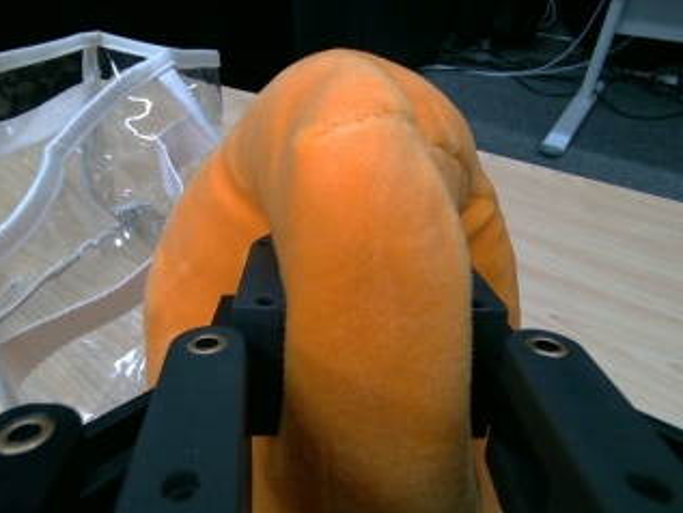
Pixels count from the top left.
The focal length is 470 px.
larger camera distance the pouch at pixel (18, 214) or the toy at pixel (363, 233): the pouch
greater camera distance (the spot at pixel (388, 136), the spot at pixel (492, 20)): the spot at pixel (492, 20)
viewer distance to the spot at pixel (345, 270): 0.069 m
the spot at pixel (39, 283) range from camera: 0.405 m
